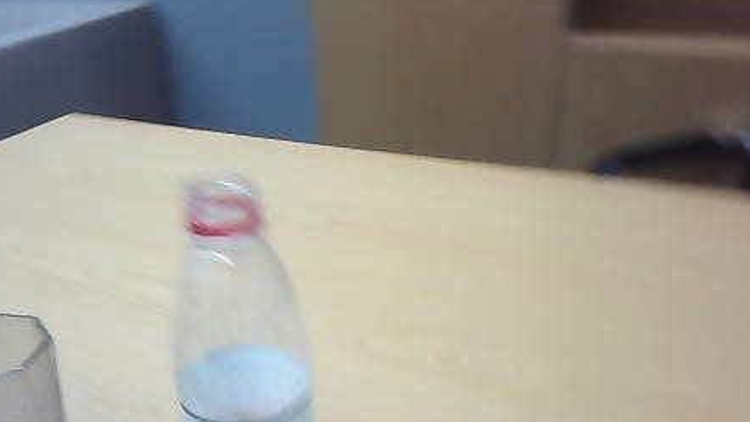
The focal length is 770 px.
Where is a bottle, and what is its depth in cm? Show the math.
Location: (243, 366)
Endpoints: (180, 400), (312, 388)
Size in the image = sqrt((312 - 180)^2 + (400 - 388)^2) = 133 px
True size: about 6.1 cm
Depth = focal length * true size / size in the image = 770 * 6.1 / 133 = 35.3 cm
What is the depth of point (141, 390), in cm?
58.6
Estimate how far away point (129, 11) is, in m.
2.145
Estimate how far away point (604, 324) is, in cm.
63.7
